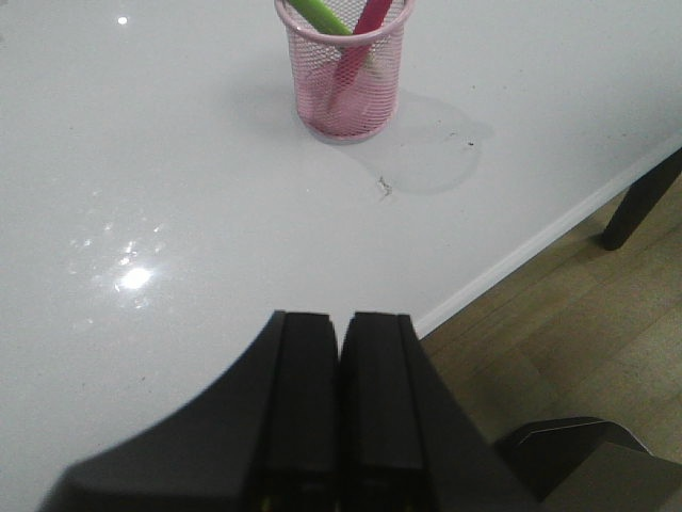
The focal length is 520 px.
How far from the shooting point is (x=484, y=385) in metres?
1.068

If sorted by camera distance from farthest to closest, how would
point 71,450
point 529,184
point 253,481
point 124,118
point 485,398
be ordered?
point 485,398 → point 124,118 → point 529,184 → point 71,450 → point 253,481

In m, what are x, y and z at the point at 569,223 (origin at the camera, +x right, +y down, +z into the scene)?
(0.156, -0.006, 0.361)

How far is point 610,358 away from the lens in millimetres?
1086

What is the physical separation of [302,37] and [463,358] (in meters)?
0.910

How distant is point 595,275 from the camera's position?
1.175 metres

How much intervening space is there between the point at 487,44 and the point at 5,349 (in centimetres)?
42.2

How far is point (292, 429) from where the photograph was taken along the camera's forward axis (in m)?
0.079

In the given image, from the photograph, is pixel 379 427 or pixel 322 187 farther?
pixel 322 187

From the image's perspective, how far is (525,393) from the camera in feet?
3.475

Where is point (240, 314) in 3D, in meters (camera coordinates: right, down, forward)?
(-0.065, 0.053, 0.337)

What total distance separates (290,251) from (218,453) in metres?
0.290

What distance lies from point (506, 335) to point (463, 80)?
0.813 metres

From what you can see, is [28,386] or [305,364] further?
[28,386]

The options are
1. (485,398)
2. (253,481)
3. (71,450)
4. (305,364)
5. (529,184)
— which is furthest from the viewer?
(485,398)

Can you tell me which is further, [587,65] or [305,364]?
[587,65]

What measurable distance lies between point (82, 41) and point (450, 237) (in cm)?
36.2

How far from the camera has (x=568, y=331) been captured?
1116 millimetres

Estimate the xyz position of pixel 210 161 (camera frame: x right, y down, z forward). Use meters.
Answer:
(-0.099, -0.053, 0.396)

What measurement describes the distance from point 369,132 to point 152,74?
0.632 ft

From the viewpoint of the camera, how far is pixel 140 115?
1.375ft

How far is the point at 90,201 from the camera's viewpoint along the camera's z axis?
0.382 metres

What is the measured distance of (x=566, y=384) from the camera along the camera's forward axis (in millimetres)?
1065
